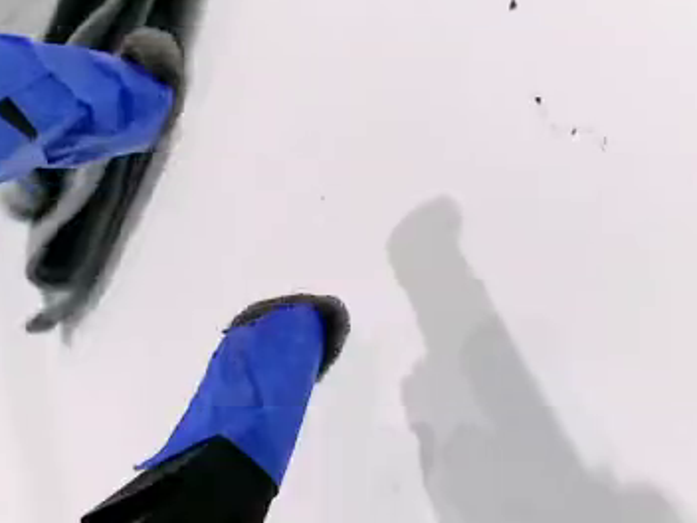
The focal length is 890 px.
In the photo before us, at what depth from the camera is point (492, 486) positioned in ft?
0.415

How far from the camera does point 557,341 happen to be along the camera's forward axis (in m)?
0.121

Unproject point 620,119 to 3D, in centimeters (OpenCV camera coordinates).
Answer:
(3.6, -1.9, 11.7)

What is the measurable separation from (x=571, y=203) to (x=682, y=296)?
22 mm

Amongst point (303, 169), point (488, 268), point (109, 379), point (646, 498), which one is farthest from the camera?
point (109, 379)

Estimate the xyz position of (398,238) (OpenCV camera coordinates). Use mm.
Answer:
(9, -4, 152)

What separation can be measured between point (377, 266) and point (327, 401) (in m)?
0.026

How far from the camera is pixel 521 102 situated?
0.436 ft

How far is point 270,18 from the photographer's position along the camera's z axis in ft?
0.657

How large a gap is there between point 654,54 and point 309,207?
7.9cm

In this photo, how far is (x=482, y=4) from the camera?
14.3cm

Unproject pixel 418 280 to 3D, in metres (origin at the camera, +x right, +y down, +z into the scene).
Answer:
(0.012, 0.003, 0.146)

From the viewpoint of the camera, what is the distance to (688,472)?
103 millimetres

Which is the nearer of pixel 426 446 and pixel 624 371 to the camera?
pixel 624 371

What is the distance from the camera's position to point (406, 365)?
0.145 m

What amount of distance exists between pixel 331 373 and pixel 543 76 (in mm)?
65

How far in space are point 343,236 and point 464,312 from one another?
0.119 feet

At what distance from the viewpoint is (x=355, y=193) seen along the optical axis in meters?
0.164

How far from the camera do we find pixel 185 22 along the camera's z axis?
240 millimetres

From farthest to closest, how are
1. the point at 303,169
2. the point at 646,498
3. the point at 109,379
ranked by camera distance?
the point at 109,379 > the point at 303,169 > the point at 646,498

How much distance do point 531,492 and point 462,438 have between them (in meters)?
0.015

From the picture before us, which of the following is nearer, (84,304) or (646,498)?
(646,498)

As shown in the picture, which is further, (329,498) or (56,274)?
(56,274)
